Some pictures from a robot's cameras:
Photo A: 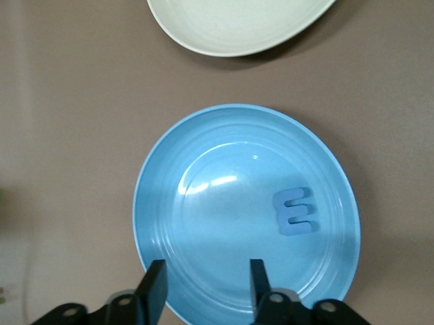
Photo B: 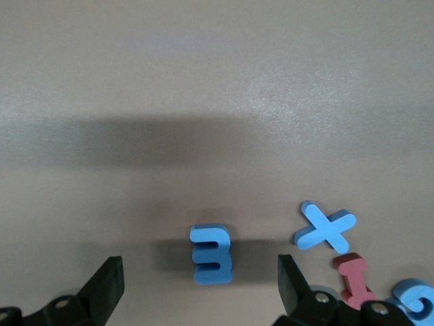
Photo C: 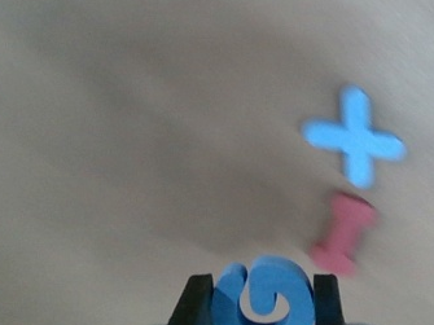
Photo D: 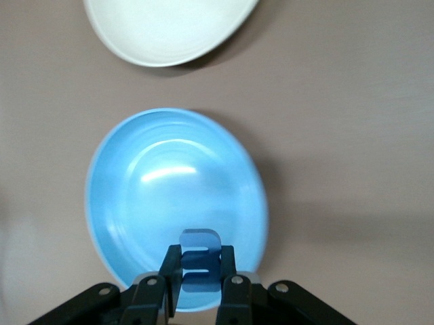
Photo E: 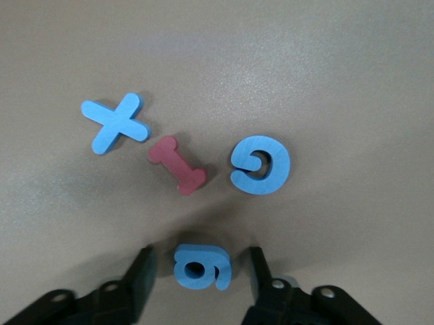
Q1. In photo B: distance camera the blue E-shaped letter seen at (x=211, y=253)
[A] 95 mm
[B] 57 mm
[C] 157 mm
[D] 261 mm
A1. C

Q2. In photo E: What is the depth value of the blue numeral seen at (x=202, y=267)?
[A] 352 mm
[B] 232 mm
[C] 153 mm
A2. C

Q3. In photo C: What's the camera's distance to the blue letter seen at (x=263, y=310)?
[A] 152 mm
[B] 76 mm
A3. A

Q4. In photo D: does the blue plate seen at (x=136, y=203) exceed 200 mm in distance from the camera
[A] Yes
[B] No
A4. A

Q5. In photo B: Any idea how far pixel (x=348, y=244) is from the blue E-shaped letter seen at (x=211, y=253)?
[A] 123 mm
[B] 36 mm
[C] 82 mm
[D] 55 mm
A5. C

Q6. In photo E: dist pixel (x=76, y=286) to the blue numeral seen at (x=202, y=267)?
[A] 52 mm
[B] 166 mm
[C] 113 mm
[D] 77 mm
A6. D

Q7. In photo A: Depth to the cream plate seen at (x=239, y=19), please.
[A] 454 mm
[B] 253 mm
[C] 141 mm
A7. B

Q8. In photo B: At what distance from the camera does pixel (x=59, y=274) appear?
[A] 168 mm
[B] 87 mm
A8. A

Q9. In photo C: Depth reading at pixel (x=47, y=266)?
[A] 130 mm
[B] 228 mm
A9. B

